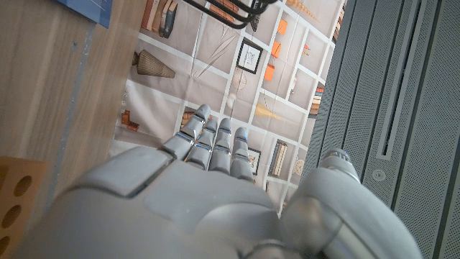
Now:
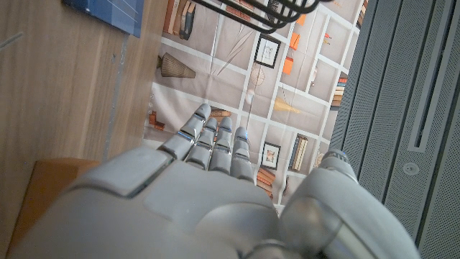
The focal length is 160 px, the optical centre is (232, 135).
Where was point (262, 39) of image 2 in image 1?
[245, 45]
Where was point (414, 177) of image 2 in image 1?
[381, 183]
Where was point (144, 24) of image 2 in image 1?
[116, 15]
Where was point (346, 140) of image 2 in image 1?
[324, 147]
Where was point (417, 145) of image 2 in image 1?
[384, 153]
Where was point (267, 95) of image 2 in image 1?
[248, 100]
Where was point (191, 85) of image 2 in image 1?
[170, 85]
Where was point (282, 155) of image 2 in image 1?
[262, 160]
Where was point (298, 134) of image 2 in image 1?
[278, 140]
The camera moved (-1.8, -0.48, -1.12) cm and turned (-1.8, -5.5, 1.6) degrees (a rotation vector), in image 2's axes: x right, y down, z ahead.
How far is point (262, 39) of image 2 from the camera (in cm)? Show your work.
In image 1: (245, 45)
Lens distortion: small, but non-square pixels can throw off triangulation
Estimated depth ≈ 65.0 cm
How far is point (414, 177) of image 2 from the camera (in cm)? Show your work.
In image 1: (381, 183)
Lens distortion: small
Without the rotation = (381, 183) rotated by (1.8, 5.5, -1.6) degrees = (412, 177)
Shift in x = 412 - 414 = -2 px, too small to triangulate
Estimated depth ≈ 99.8 cm
